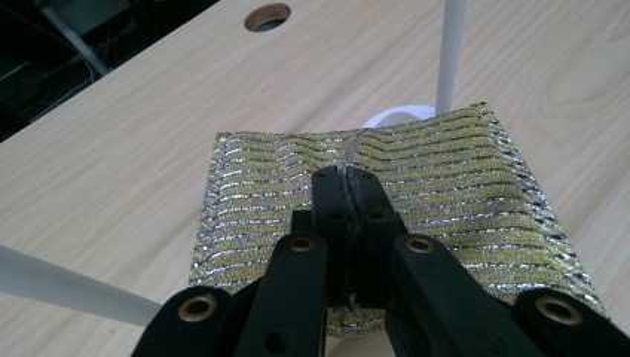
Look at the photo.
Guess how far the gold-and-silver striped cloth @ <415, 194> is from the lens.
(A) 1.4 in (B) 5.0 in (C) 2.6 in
B
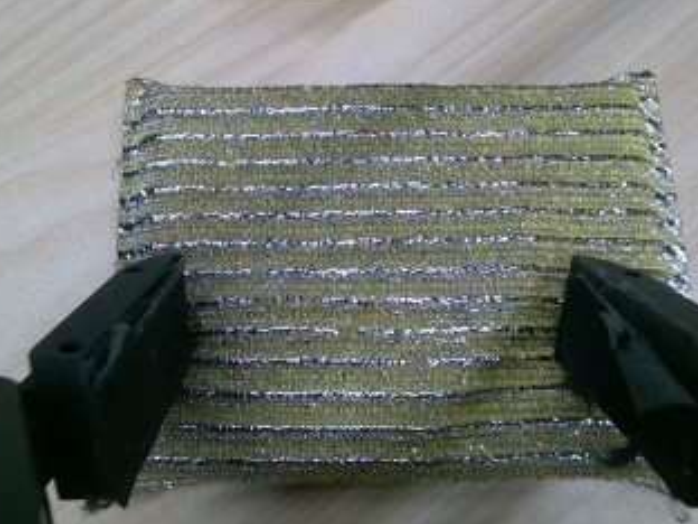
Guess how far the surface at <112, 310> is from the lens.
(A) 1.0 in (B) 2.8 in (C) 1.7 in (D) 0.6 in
B
